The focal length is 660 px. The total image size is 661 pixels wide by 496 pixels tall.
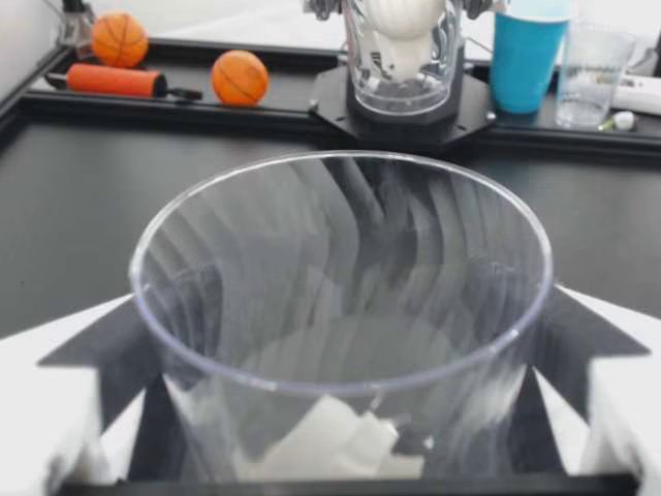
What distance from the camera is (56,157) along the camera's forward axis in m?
0.644

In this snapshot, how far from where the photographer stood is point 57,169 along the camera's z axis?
0.626 meters

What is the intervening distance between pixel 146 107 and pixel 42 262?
0.246m

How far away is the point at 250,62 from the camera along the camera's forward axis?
0.705 m

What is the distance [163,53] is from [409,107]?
36.0 centimetres

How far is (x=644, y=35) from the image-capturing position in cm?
82.5

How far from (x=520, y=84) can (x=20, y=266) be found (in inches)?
21.10

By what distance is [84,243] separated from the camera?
0.543 metres

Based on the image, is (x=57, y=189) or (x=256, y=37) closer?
(x=57, y=189)

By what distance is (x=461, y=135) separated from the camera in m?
0.664

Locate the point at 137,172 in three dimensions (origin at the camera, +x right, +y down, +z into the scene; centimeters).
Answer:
(-20.3, -6.9, 62.8)

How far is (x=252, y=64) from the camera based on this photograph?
2.320 ft

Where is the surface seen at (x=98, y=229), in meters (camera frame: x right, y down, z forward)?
(-0.214, -0.012, 0.558)

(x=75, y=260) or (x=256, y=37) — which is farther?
(x=256, y=37)

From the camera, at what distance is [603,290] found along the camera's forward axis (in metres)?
0.521

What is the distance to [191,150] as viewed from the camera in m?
0.661

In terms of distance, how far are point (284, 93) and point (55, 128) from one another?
251 mm

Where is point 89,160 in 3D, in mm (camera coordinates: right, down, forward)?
(-254, -81, 641)

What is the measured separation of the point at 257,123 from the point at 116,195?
0.181 metres

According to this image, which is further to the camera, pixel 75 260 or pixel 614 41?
pixel 614 41

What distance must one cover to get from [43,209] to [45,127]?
153mm
